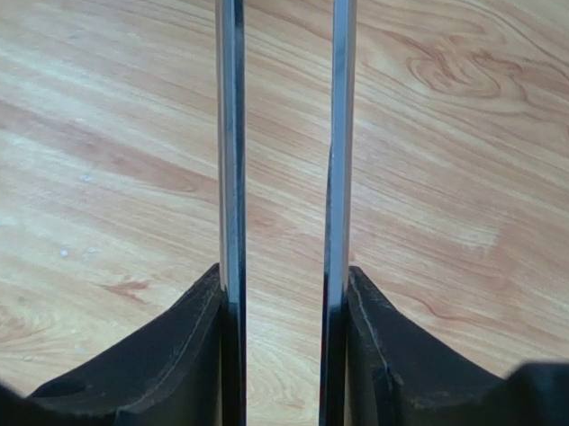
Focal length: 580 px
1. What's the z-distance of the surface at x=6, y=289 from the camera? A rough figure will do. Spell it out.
twenty-nine centimetres
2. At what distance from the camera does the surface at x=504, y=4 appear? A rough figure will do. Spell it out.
twenty-six centimetres
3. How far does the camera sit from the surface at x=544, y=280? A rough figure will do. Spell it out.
thirty centimetres
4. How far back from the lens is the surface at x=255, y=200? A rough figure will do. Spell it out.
twenty-eight centimetres
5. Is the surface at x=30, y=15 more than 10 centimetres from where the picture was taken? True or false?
true
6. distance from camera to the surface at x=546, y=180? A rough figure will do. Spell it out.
twenty-eight centimetres
